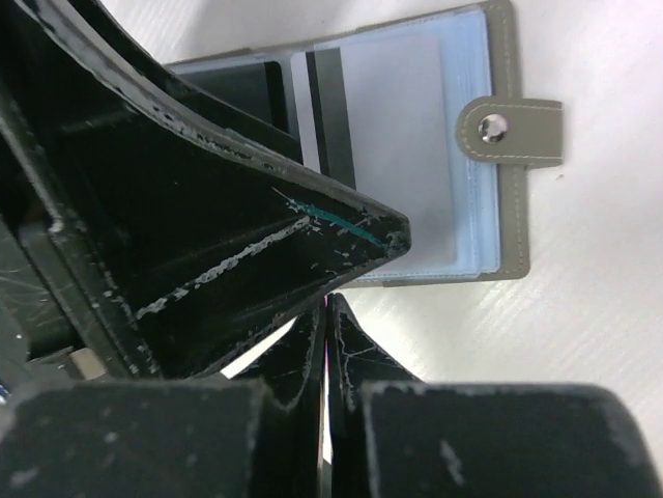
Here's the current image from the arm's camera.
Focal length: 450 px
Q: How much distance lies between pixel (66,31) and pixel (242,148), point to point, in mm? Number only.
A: 37
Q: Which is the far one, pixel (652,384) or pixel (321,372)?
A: pixel (652,384)
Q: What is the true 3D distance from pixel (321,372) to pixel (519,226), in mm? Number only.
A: 118
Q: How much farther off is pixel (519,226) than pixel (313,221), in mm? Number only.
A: 55
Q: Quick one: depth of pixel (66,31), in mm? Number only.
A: 71
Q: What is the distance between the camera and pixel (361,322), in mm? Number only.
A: 195
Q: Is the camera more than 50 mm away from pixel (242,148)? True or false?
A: True
